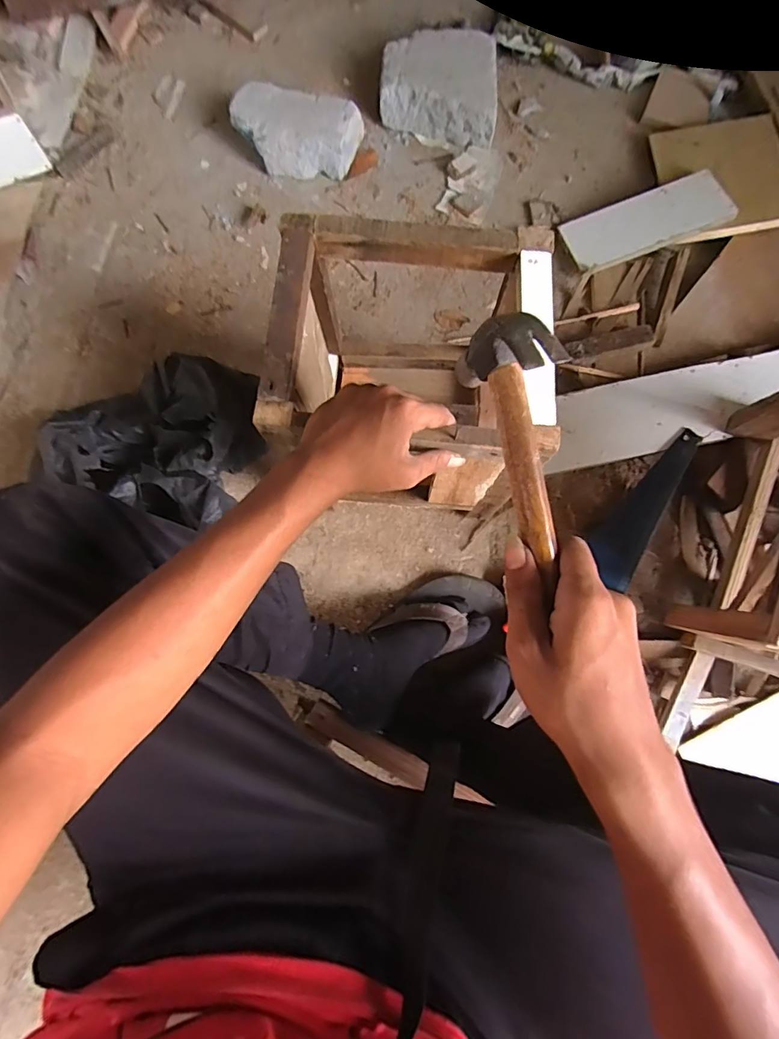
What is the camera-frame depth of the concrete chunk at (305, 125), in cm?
83.7
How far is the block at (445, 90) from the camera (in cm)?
84.9
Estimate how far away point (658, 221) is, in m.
0.799
